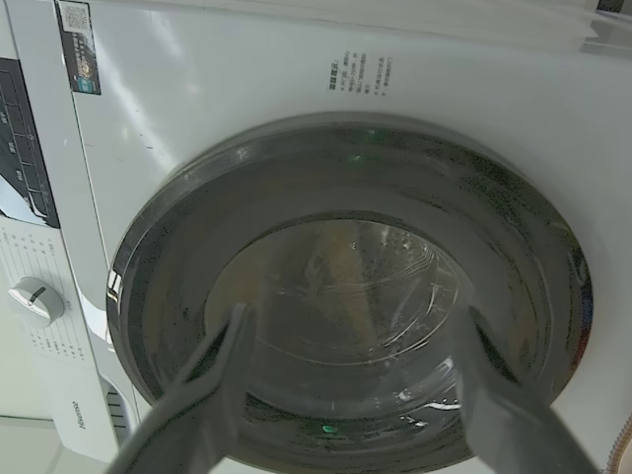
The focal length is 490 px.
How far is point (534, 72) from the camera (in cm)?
38.0
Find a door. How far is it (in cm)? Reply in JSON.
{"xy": [356, 187], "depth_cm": 40.0}
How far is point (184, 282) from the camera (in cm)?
47.2
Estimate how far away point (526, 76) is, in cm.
38.2
